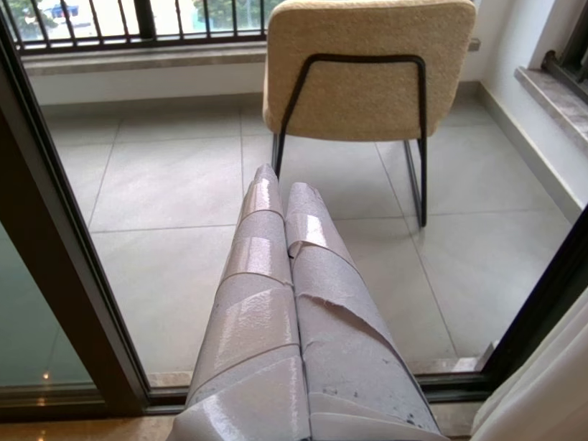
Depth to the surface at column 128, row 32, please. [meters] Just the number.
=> 2.126
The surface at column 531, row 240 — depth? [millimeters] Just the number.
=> 1731
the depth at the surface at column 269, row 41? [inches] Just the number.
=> 50.7
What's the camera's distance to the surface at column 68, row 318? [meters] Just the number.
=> 0.839
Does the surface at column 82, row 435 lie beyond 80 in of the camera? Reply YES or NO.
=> NO
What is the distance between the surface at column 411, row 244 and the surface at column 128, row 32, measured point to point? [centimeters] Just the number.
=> 157.1
